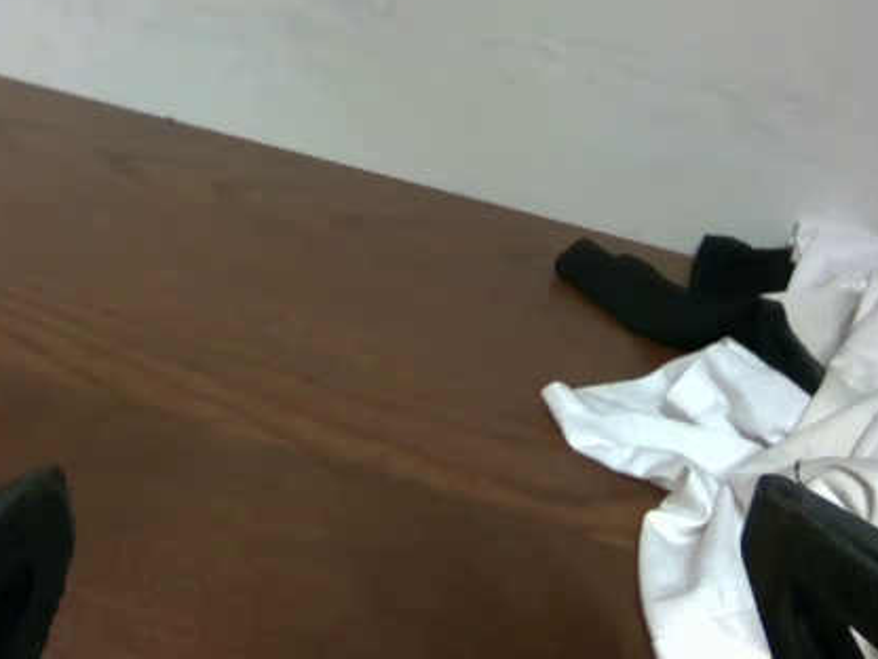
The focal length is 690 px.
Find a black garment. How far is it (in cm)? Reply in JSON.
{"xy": [682, 319], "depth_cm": 47.4}
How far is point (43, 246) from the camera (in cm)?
42.7
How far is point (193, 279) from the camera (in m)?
0.429
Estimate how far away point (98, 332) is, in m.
0.368
